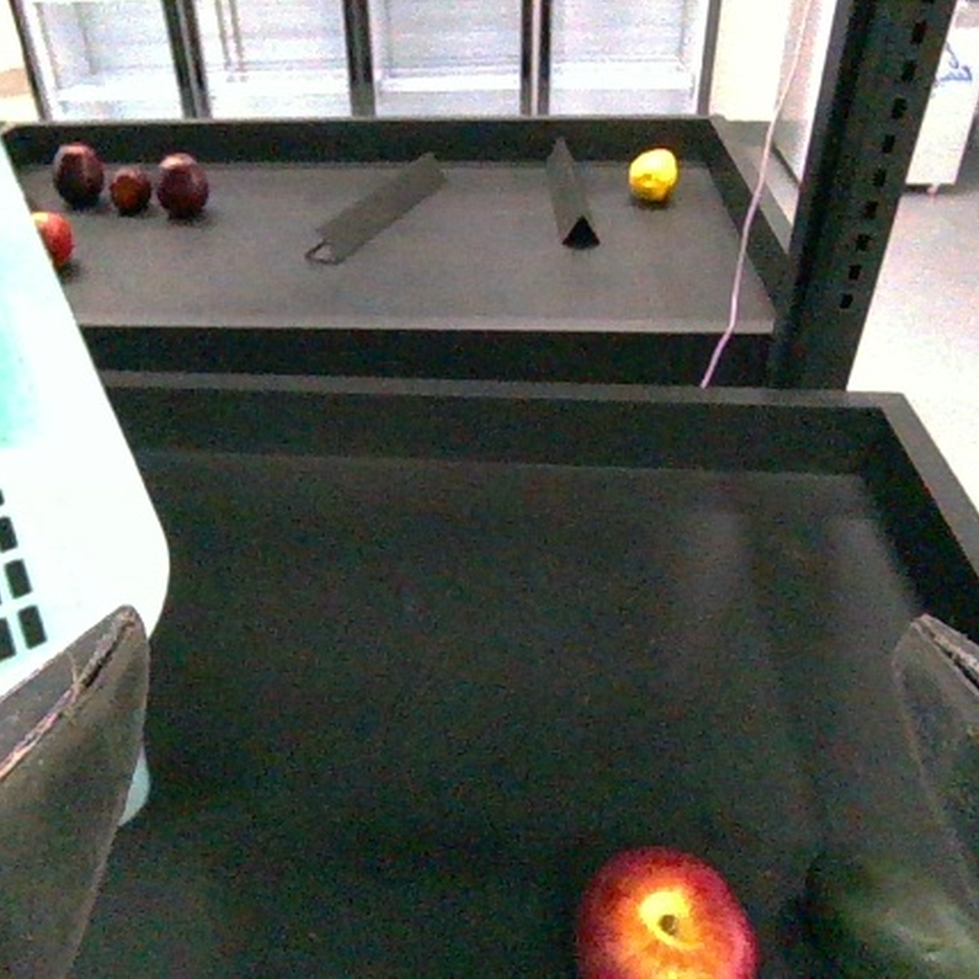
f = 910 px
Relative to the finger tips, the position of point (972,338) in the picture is higher.
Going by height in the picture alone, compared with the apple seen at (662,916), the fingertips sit higher.
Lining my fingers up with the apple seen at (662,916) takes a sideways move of 3 inches to the right.
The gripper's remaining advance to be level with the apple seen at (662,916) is 7 inches.
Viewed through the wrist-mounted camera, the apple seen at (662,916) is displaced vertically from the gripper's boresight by 12 inches down.
